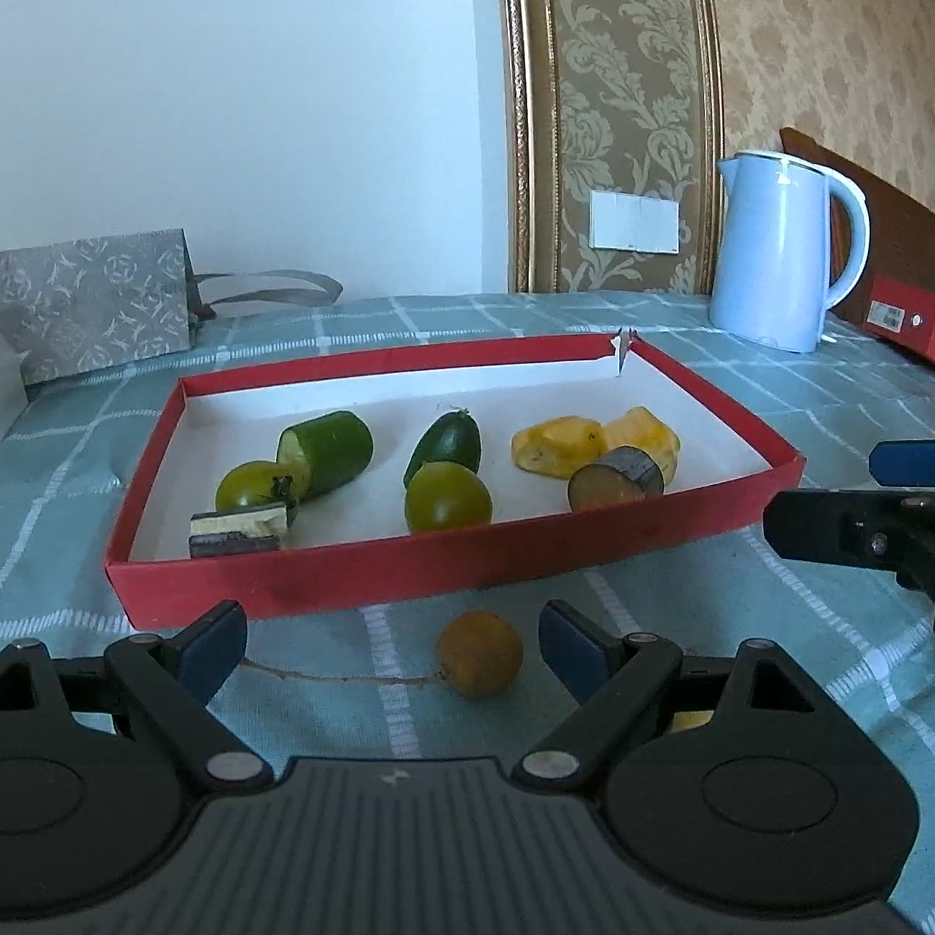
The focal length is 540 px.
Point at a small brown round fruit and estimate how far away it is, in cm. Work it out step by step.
Pixel: (480, 653)
Edge pixels: (449, 683), (511, 624)
Apparent size = sqrt((511 - 449)^2 + (683 - 624)^2) = 86 px
Real size ≈ 2.6 cm
Depth = focal length * real size / apparent size = 540 * 2.6 / 86 = 16.3 cm
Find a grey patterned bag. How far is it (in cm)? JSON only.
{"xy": [67, 308], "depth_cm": 41.8}
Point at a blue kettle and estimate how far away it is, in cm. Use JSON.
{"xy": [785, 252], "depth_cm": 45.3}
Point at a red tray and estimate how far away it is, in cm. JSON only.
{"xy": [399, 567], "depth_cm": 18.5}
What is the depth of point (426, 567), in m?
0.188
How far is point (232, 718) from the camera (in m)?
0.153
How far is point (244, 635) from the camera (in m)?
0.135
